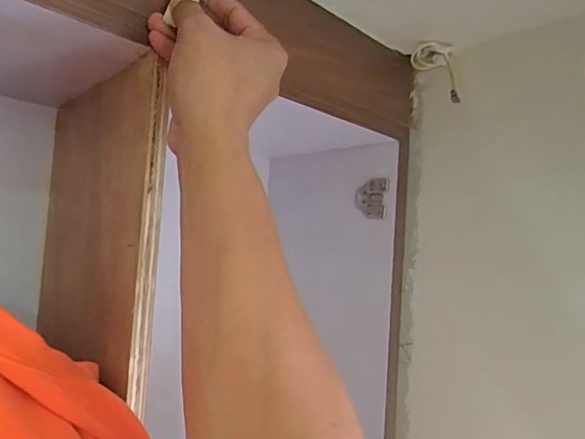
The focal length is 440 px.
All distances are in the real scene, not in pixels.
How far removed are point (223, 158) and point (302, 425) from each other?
152 millimetres

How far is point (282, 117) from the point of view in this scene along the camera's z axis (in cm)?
77.3

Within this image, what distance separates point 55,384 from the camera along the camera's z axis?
11.31 inches

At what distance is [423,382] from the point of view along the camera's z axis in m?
0.57

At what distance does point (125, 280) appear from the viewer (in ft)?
1.12

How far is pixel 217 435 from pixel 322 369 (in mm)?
63

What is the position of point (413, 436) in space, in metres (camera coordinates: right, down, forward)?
(0.151, 0.272, 0.561)

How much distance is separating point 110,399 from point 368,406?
0.37 metres

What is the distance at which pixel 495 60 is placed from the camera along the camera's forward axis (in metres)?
0.52

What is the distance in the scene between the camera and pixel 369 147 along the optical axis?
603 mm

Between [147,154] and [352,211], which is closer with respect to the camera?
[147,154]

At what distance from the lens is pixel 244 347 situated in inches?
9.02

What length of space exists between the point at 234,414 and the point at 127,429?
12.1 centimetres

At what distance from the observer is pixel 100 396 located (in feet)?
1.00

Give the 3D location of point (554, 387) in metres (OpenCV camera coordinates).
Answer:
(0.268, 0.172, 0.467)

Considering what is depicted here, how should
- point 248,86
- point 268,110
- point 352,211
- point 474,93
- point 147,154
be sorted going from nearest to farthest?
point 248,86 → point 147,154 → point 474,93 → point 352,211 → point 268,110

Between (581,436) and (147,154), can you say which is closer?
(147,154)

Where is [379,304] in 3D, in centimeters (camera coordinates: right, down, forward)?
(11.3, 11.1, 58.2)

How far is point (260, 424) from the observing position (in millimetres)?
216

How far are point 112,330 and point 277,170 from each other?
0.43 m

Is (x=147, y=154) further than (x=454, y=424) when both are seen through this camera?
No

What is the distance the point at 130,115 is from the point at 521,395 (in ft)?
1.63

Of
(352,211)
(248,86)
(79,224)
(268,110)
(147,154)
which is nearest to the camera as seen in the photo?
(248,86)
